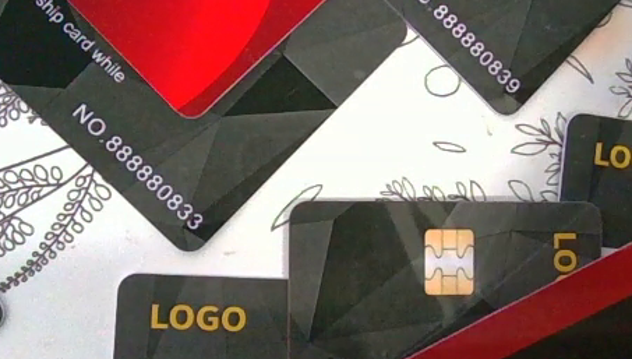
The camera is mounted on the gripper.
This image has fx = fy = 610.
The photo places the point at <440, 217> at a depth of 4.0in.
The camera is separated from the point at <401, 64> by 4.0in.
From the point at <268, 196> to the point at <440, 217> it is 1.2in.
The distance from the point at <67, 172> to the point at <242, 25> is 1.4in.
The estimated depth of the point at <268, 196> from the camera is 4.0in.
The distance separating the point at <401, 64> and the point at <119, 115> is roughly 1.9in.
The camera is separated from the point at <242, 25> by 4.0in.
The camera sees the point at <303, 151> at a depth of 4.0in.
